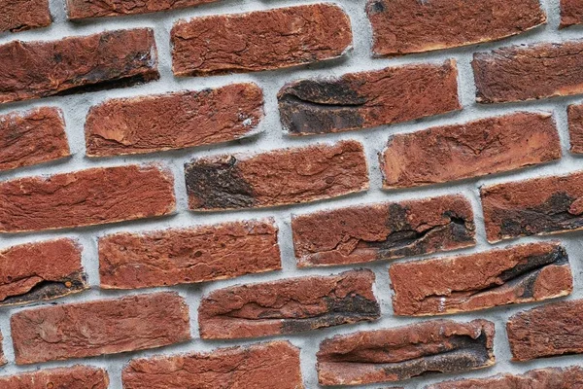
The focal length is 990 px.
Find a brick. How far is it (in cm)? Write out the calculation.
Position in the image: (276, 176)
Edge pixels: (187, 188), (365, 166)
Size in pixels = √((365 − 187)² + (188 − 166)²) = 179 px
Physical size ≈ 20.8 cm
Distance = focal length × physical size ÷ size in pixels = 990 × 20.8 ÷ 179 = 115.0 cm
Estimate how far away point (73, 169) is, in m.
1.145
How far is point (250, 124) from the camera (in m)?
1.138
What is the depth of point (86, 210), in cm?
114.4
